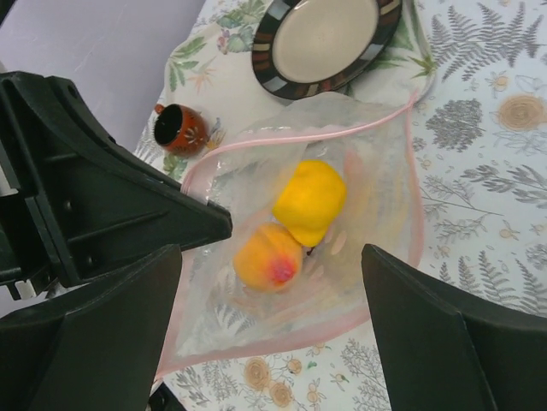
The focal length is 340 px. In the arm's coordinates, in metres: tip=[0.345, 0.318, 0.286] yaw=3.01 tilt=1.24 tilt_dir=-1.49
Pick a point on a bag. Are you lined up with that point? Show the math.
Bag: pixel (306, 316)
Spot straight below the gripper: (400, 290)
Offset right in the picture ~ -0.110 m
Offset up in the picture ~ -0.028 m
Picture right, in the arm's axes = (cos(yaw), sin(yaw)) = (cos(3.01), sin(3.01)) = (-0.991, 0.131)
Picture up, in the arm's axes = (-sin(yaw), cos(yaw)) = (-0.131, -0.991)
Move = offset right * picture right + offset up * picture up = -0.110 * (-0.991, 0.131) + (-0.028) * (-0.131, -0.991) = (0.113, 0.013) m
New position = tip + move = (0.345, 0.318) + (0.113, 0.013) = (0.458, 0.331) m
Length of the move = sqrt(0.113**2 + 0.013**2) = 0.114 m
Lined up (within 0.02 m)? 0.114 >= 0.02, so no
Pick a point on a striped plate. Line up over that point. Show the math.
Striped plate: pixel (284, 85)
Spot straight below the gripper: (400, 290)
Offset right in the picture ~ -0.120 m
Offset up in the picture ~ 0.286 m
Picture right, in the arm's axes = (cos(yaw), sin(yaw)) = (cos(3.01), sin(3.01)) = (-0.991, 0.131)
Picture up, in the arm's axes = (-sin(yaw), cos(yaw)) = (-0.131, -0.991)
Move = offset right * picture right + offset up * picture up = -0.120 * (-0.991, 0.131) + 0.286 * (-0.131, -0.991) = (0.081, -0.299) m
New position = tip + move = (0.345, 0.318) + (0.081, -0.299) = (0.426, 0.019) m
Length of the move = sqrt(0.081**2 + (-0.299)**2) = 0.310 m
Lined up before the move (within 0.02 m)? 0.310 >= 0.02, so no
